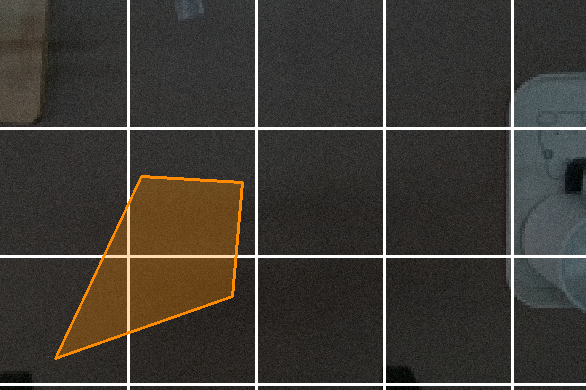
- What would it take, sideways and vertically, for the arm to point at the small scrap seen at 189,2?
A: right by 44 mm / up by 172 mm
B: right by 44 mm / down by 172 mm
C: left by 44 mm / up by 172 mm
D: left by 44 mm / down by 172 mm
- C
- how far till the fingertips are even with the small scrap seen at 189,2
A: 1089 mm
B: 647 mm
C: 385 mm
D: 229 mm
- C
